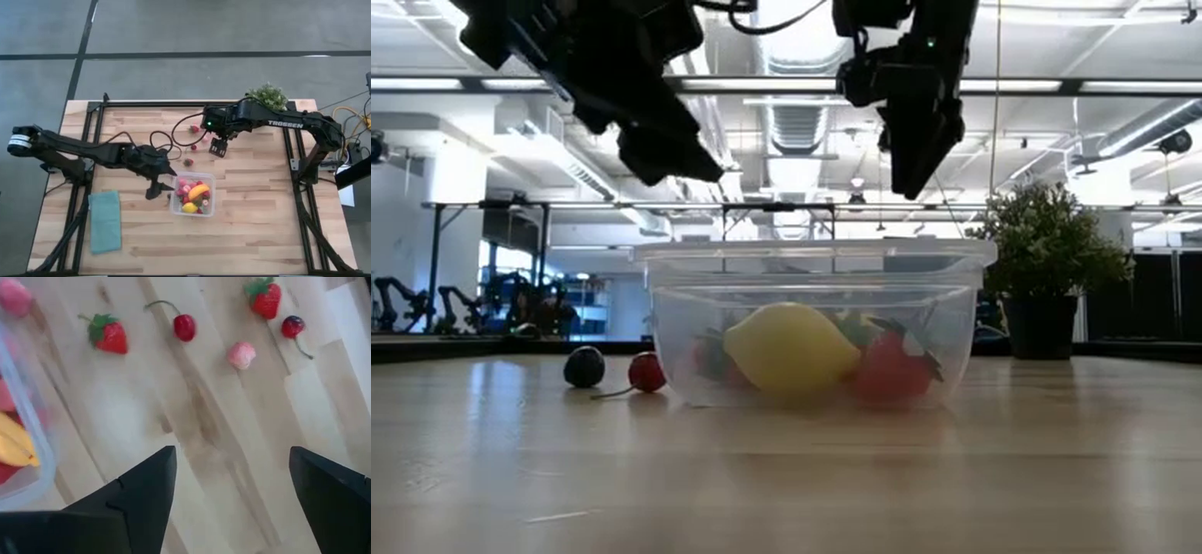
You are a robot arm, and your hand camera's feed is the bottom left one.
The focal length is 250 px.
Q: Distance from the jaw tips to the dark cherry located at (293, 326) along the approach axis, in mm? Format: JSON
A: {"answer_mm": 184}
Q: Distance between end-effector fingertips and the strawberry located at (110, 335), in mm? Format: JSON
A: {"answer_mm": 182}
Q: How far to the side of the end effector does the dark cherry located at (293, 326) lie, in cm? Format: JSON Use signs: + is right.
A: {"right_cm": 7.0}
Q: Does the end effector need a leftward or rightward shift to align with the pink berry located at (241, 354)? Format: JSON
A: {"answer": "right"}
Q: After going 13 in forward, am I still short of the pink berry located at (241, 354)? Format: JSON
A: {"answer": false}
